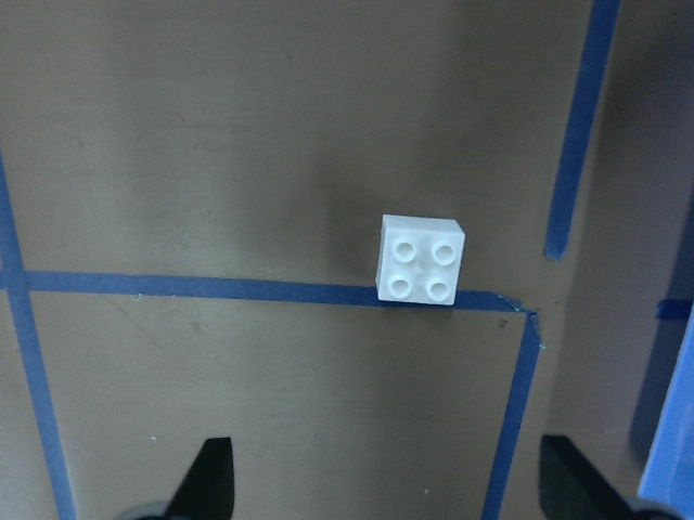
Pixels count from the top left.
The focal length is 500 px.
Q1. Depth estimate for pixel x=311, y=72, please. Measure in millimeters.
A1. 196 millimeters

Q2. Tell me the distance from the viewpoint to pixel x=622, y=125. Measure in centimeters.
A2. 20.3 centimeters

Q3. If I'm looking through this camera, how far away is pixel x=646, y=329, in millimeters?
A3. 237 millimeters

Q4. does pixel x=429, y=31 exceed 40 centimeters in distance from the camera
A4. no

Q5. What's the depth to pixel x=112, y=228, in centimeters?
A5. 21.9 centimeters

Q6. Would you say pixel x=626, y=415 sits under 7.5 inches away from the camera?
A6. no

